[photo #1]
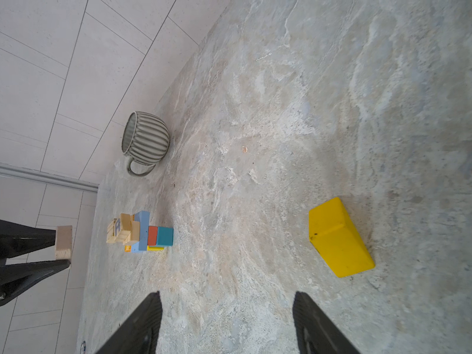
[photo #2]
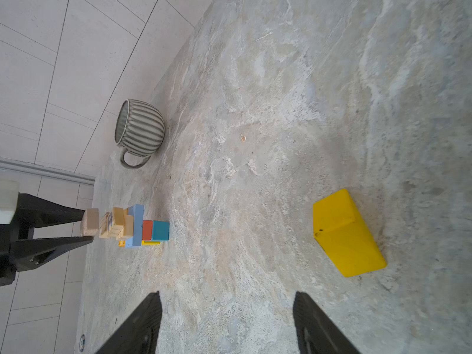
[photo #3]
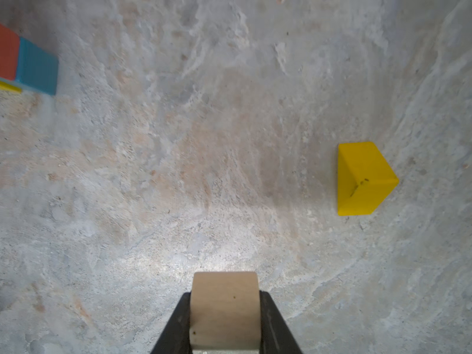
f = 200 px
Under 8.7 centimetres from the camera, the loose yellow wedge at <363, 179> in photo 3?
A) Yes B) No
B)
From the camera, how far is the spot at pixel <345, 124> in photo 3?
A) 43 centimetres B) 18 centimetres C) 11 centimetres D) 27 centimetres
B)
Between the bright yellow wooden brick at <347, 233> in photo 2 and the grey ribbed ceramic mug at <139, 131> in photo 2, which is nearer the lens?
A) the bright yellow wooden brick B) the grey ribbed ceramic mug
A)
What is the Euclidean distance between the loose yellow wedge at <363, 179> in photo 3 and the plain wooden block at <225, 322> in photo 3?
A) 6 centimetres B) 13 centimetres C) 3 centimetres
B)
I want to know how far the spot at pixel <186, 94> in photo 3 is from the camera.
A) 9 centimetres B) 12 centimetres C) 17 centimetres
C)
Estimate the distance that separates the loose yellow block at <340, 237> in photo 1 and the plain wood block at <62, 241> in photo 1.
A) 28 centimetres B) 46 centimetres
A)
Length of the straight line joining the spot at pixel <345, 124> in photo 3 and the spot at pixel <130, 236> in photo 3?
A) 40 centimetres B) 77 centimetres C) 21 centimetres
C)
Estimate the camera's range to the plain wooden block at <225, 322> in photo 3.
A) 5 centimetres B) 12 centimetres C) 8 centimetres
C)
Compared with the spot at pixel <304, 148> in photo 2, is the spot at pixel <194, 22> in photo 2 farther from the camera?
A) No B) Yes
B)
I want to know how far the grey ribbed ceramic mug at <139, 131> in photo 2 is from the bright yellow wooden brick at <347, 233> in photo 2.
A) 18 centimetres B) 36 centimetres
B)
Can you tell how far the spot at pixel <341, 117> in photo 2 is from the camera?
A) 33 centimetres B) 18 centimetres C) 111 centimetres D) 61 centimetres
B)
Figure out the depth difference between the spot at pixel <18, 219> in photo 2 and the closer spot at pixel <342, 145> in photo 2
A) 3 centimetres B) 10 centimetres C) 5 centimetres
C)
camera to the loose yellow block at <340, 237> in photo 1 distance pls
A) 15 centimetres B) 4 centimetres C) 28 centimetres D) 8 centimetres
A)
